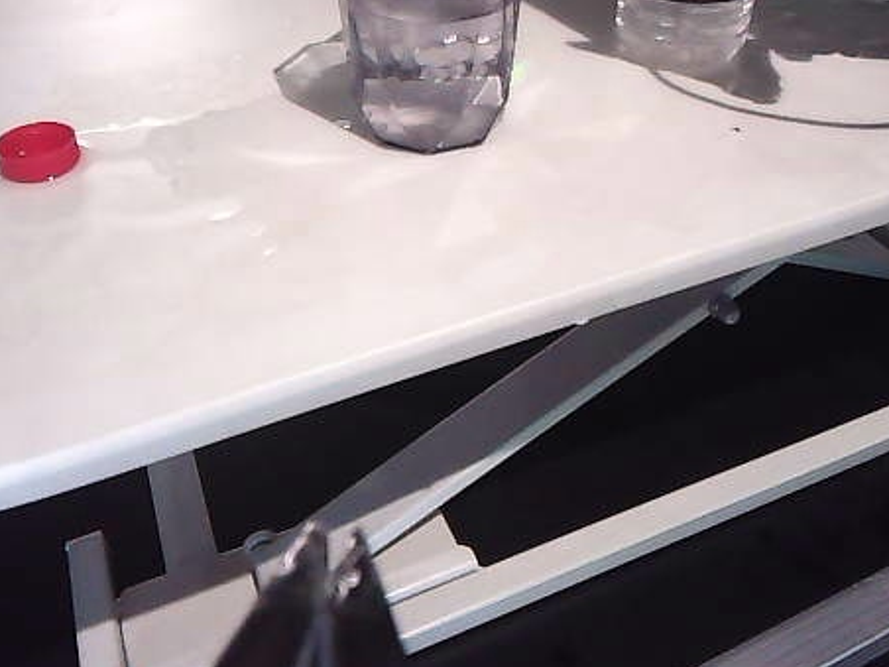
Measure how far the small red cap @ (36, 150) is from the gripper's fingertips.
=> Approximately 32.9 centimetres.
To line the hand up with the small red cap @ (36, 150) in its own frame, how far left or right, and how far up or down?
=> Left: 15.6 centimetres; down: 8.4 centimetres.
